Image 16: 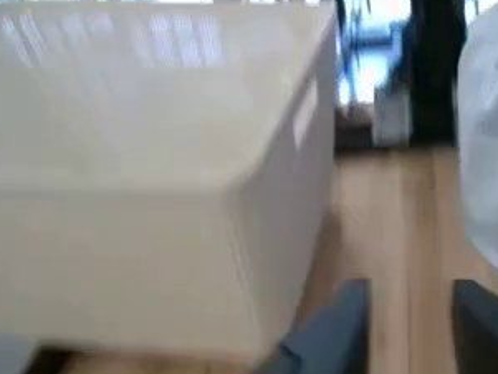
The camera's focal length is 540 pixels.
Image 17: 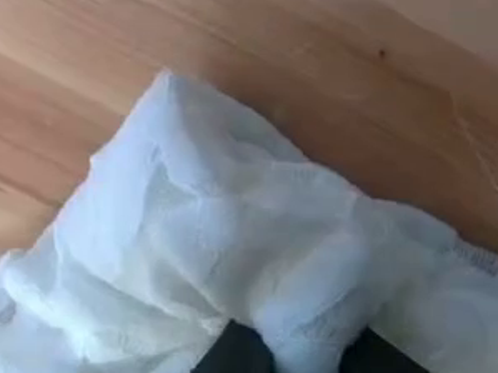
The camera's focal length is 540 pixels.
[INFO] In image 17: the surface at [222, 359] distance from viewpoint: 7.6 cm
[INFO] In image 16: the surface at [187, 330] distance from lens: 44.5 cm
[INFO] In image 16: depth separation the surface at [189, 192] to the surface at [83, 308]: 11.8 cm
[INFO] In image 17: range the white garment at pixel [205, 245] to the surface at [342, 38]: 4.1 cm
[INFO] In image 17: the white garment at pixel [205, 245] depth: 9.0 cm
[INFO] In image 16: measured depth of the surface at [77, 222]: 37.6 cm
